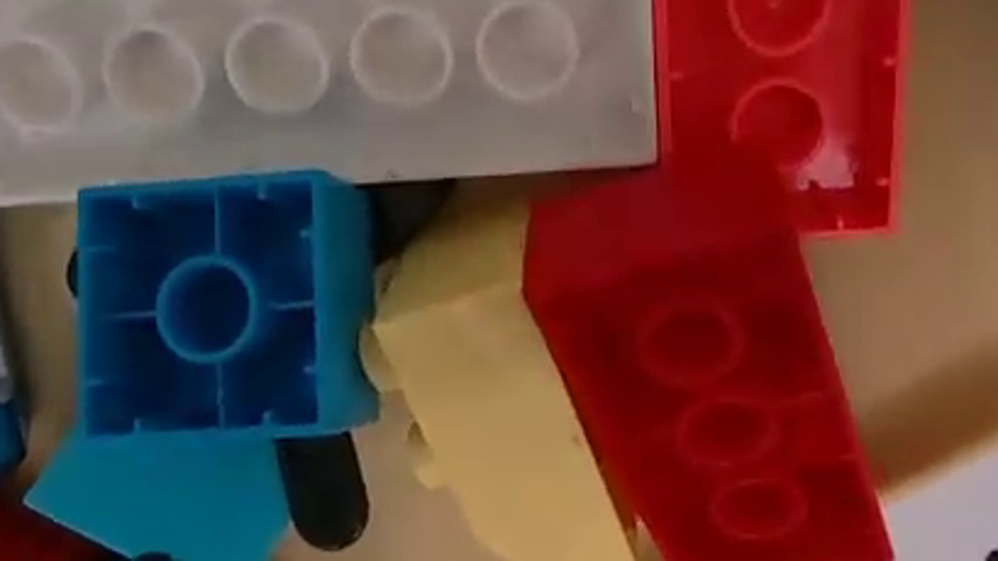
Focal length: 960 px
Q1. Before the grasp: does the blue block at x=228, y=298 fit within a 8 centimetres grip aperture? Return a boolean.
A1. true

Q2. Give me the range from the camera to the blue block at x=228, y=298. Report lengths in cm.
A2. 12.2 centimetres

